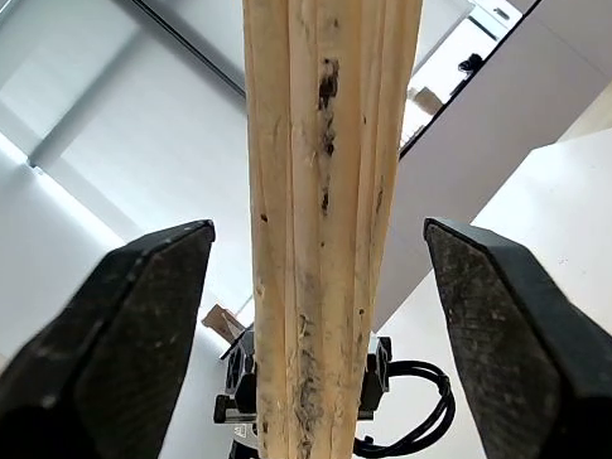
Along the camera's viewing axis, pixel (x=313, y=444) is 5.1 in out.
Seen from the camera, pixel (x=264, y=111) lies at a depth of 3.4 in.
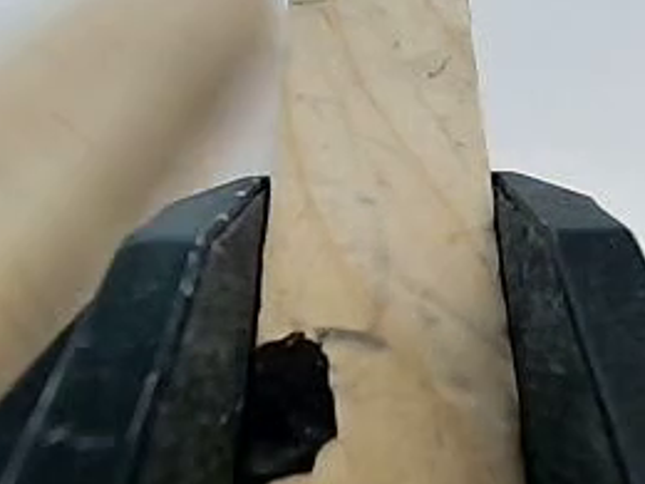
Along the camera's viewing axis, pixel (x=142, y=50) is 6.1 in out.
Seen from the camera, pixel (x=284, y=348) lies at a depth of 3.2 in.
